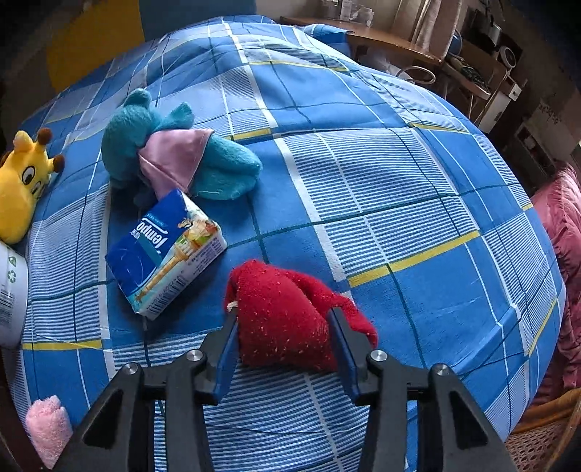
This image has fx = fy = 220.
<question>depth of the point at x=223, y=370</question>
<answer>Around 75 millimeters.</answer>
<question>depth of the point at x=162, y=169</question>
<answer>Around 137 millimeters.</answer>
<question>depth of the point at x=281, y=125</question>
<answer>Around 197 millimeters.</answer>
